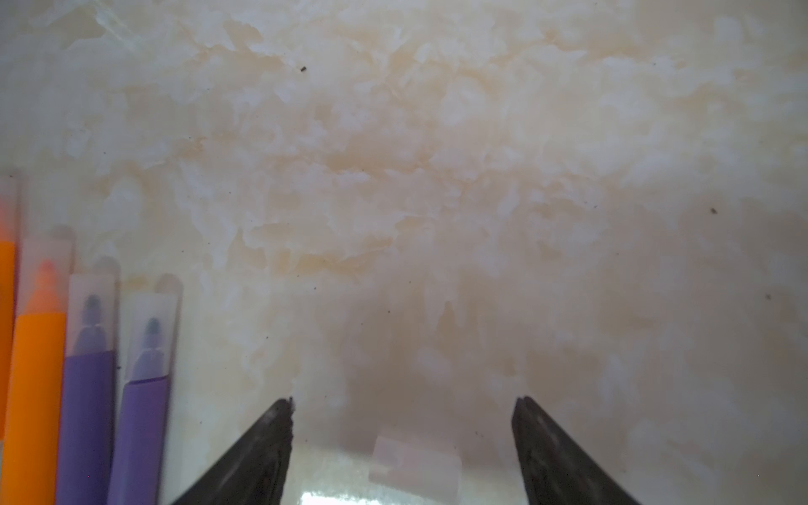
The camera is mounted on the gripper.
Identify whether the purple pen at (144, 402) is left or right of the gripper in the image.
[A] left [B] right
A
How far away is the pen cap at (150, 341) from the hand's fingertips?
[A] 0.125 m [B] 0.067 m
A
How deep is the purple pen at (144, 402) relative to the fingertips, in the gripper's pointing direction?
0.020 m.
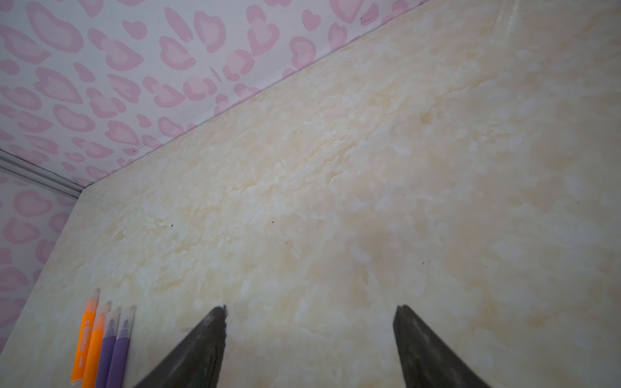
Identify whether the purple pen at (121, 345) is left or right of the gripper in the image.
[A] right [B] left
B
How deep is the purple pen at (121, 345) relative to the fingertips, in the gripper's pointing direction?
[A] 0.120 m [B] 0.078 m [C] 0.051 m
A
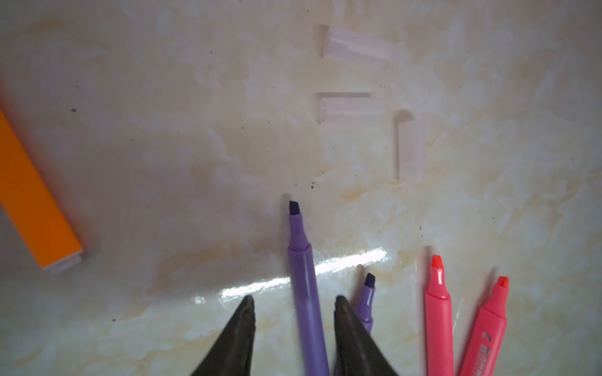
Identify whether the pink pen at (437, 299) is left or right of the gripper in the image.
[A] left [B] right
B
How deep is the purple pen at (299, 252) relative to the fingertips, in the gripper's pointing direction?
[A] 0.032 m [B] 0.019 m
A
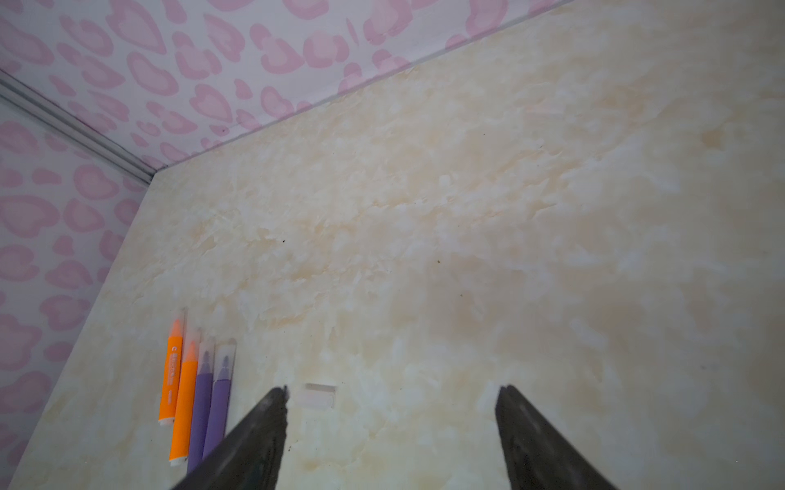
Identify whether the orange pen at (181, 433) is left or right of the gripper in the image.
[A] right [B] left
B
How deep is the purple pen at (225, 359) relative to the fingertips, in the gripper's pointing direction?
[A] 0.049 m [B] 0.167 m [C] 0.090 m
B
